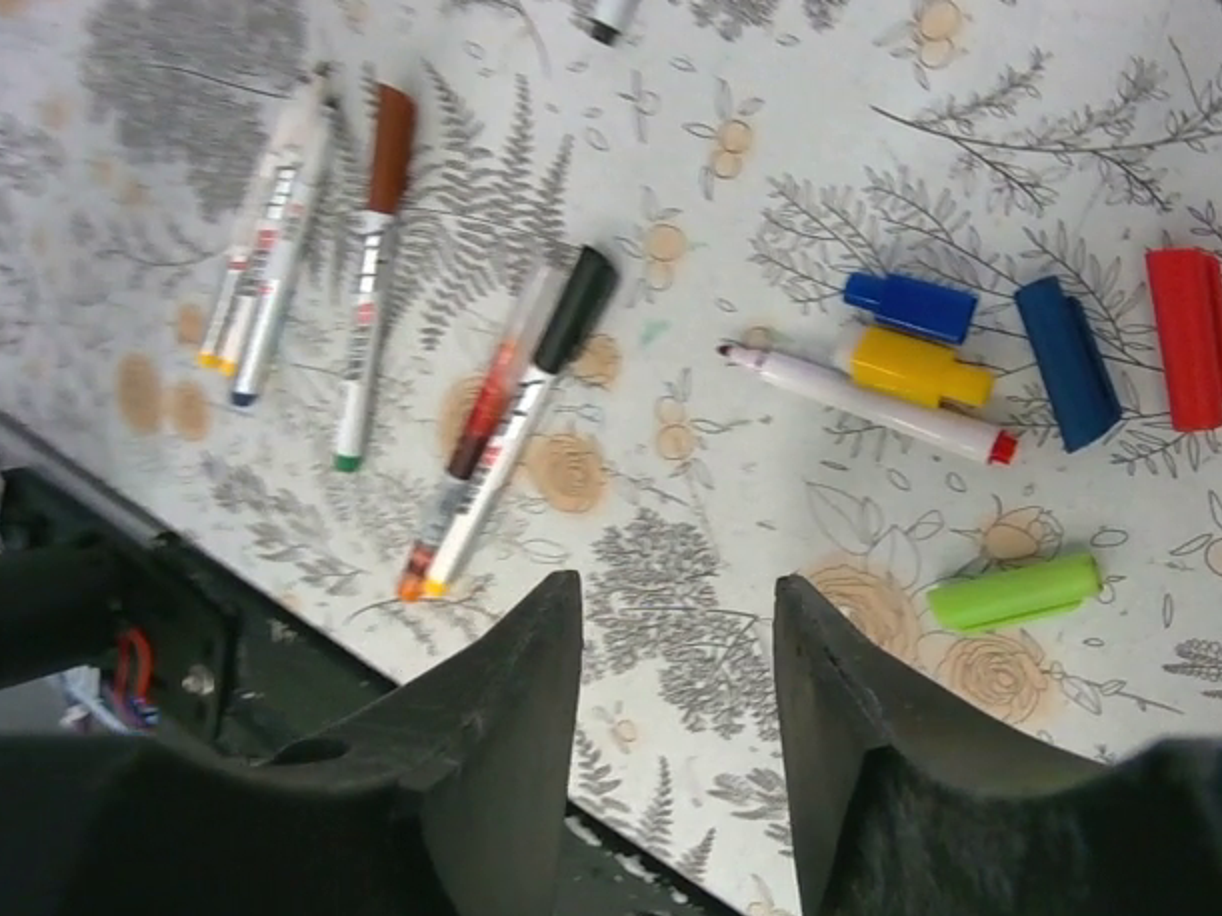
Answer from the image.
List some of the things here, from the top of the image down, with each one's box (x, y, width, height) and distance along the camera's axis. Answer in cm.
white marker: [198, 74, 128, 294], 32.7 cm
white marker: [334, 84, 82, 388], 29.5 cm
white marker: [230, 106, 104, 302], 34.3 cm
orange pen: [398, 264, 164, 338], 28.6 cm
blue marker cap: [842, 272, 136, 74], 21.9 cm
blue marker cap: [1014, 278, 108, 174], 20.5 cm
yellow marker cap: [832, 326, 162, 82], 22.1 cm
white marker: [718, 344, 300, 122], 22.1 cm
green marker cap: [926, 554, 176, 80], 22.1 cm

